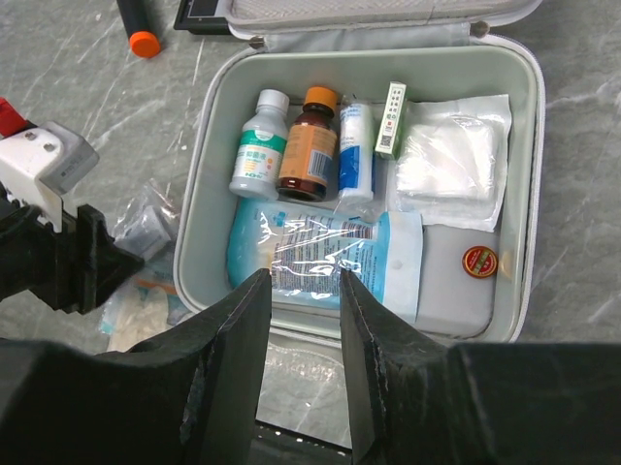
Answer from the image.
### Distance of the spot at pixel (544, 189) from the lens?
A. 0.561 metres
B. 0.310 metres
B

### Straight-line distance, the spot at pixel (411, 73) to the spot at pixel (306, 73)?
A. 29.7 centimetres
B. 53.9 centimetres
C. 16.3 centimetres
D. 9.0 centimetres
D

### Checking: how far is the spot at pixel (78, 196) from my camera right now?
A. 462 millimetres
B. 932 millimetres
A

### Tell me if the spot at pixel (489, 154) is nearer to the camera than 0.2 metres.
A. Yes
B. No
B

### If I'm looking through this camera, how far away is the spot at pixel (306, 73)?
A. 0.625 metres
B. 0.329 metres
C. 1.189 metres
B

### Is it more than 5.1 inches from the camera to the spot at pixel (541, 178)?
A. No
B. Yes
B

